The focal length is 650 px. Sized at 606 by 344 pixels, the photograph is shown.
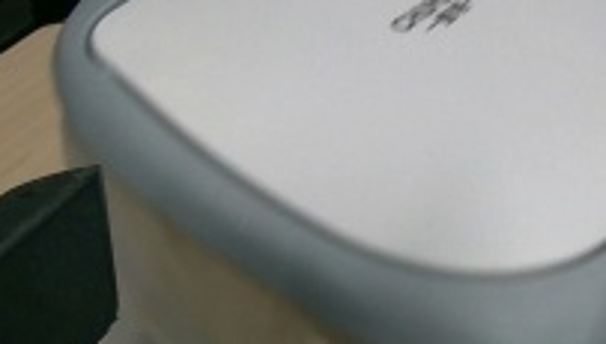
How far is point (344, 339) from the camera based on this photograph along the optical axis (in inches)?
5.18

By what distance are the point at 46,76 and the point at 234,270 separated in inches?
20.30

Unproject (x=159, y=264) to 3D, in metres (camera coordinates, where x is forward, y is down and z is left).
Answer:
(0.164, 0.022, 0.034)

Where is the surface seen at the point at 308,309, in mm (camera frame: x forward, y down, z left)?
(134, 28, -2)

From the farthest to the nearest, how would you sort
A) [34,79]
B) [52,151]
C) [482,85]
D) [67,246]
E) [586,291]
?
1. [34,79]
2. [52,151]
3. [482,85]
4. [586,291]
5. [67,246]

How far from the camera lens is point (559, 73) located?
0.171m

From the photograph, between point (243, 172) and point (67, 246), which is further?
point (243, 172)

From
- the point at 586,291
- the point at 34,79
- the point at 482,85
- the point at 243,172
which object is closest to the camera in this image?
the point at 586,291

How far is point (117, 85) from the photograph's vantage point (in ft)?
0.550

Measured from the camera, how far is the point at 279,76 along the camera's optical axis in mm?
169

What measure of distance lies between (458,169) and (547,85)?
4.3 cm

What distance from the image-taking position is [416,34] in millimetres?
183

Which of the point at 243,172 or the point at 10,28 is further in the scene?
the point at 10,28

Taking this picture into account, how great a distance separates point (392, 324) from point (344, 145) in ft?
0.147

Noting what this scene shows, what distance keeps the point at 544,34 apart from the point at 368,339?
0.110 metres

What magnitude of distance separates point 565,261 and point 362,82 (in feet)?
0.227

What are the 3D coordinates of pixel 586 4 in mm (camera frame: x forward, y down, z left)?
(197, -53, -90)

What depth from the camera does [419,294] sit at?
0.125m

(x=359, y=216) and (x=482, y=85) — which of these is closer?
(x=359, y=216)

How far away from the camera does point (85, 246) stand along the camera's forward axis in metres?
0.087

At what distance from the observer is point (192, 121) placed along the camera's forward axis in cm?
15.6

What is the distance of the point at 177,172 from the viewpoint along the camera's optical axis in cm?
15.0

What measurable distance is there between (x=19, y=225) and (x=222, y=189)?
7.1cm
